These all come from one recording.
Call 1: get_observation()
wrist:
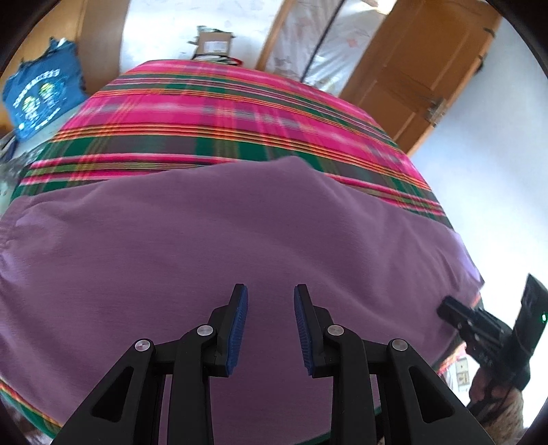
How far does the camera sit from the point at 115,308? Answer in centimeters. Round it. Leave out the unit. 9
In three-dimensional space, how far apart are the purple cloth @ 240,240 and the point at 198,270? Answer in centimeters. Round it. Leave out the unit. 3
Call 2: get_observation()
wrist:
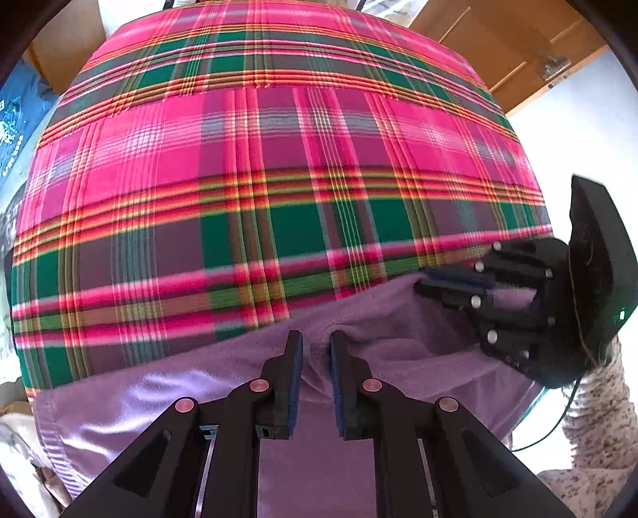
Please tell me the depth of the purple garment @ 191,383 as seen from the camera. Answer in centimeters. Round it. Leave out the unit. 12
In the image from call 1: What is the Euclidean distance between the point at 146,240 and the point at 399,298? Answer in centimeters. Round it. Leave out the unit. 21
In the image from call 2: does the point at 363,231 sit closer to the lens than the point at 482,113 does Yes.
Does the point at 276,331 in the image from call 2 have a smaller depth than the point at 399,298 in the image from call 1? Yes.
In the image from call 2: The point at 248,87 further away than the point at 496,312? Yes.
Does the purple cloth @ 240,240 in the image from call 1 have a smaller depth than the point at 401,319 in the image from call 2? Yes.
